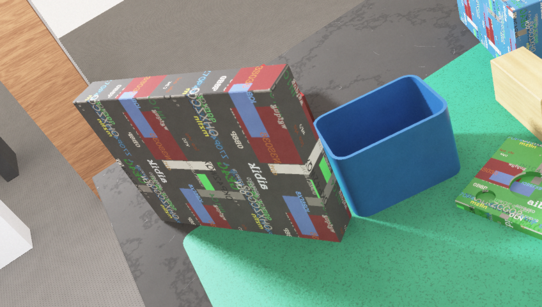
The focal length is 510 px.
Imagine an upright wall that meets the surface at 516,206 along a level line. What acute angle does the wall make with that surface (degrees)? 90°.
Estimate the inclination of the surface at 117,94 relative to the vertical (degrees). 90°.
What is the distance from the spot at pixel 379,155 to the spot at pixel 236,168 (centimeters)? 13.3 cm.
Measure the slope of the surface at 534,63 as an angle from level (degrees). 0°.
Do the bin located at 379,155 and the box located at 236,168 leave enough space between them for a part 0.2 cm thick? Yep.
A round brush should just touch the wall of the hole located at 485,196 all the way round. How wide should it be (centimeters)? 1.7 cm.
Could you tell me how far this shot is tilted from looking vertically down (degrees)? 54°.
